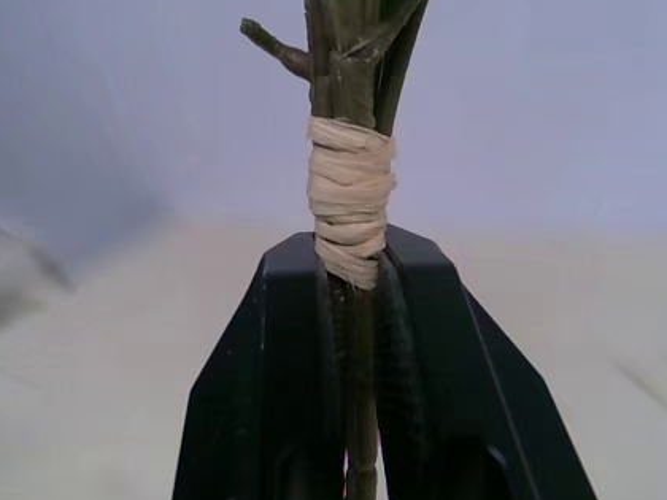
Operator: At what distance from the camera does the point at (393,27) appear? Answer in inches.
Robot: The point at (393,27) sits about 3.0 in away.
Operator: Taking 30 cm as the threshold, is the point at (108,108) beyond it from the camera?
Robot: Yes
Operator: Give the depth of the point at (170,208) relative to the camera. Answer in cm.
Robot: Looks like 84.1 cm.
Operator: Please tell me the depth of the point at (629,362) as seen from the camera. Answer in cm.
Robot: 41.1 cm, roughly.
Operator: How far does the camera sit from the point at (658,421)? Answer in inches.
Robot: About 14.3 in from the camera.
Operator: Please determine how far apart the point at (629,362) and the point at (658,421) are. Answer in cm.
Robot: My estimate is 5.3 cm.
